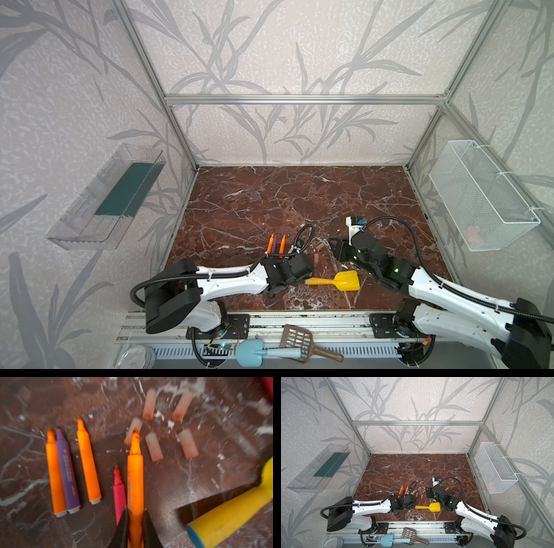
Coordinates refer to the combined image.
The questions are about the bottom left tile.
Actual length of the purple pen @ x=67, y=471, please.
11.7 cm
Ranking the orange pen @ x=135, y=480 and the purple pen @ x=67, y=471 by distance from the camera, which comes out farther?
the purple pen
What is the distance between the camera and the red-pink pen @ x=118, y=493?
12.5 cm
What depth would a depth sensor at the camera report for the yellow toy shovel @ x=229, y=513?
10.3 cm
